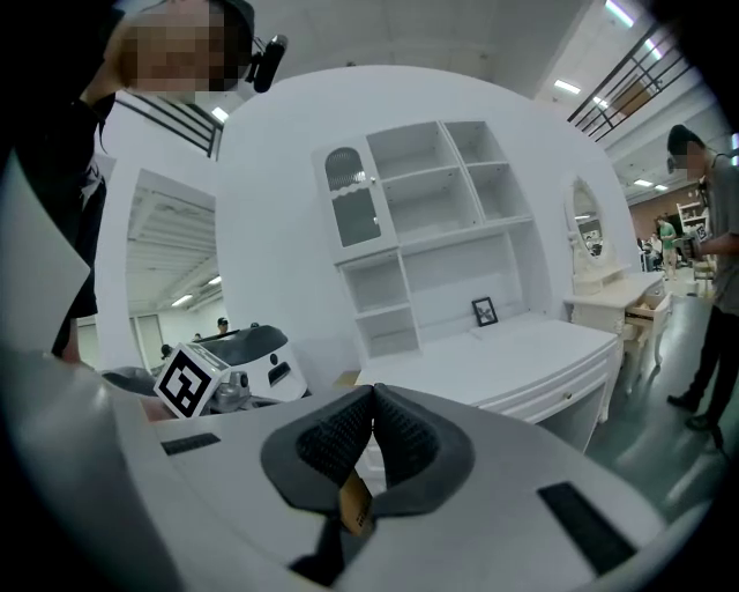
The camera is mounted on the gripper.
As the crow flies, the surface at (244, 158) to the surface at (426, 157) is 155.8 centimetres.
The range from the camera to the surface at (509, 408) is 36.2 centimetres.
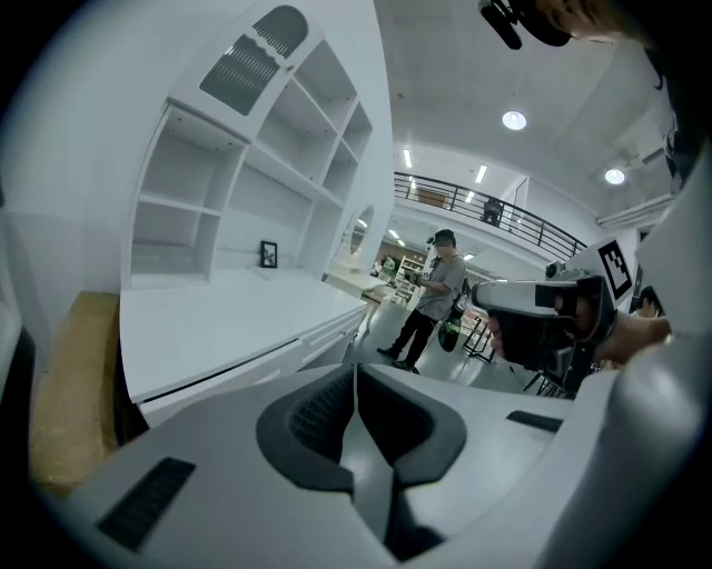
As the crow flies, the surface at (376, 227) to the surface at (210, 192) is 222.4 centimetres.
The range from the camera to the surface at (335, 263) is 171.5 centimetres.
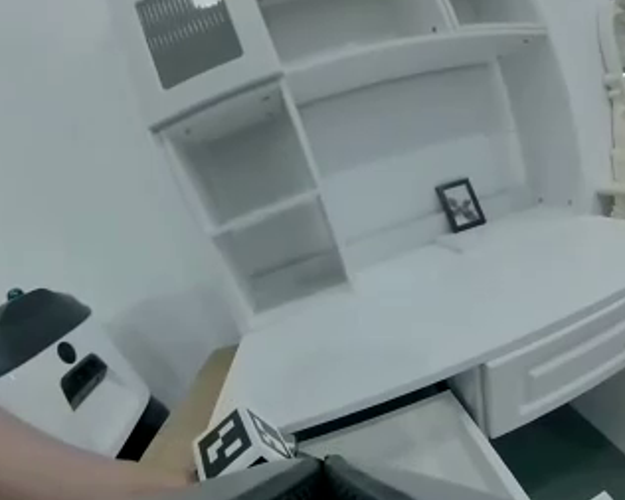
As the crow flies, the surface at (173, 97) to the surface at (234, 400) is 61.1 centimetres.
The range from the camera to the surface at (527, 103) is 80.0 centimetres.
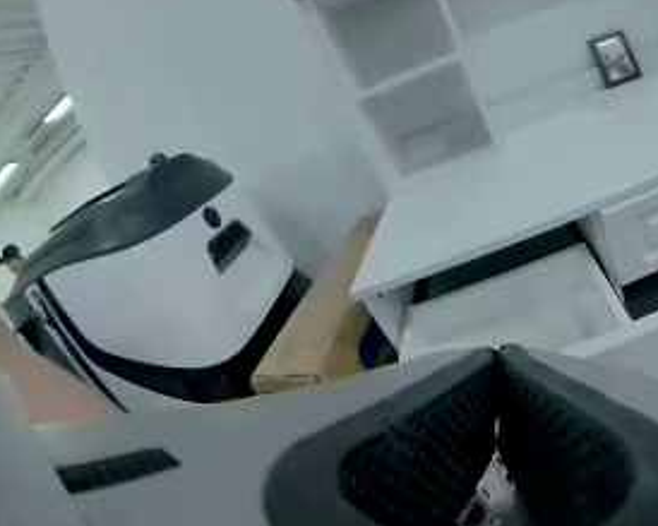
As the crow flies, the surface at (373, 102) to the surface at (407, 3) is 29.2 centimetres.
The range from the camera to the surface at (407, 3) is 81.4 centimetres.
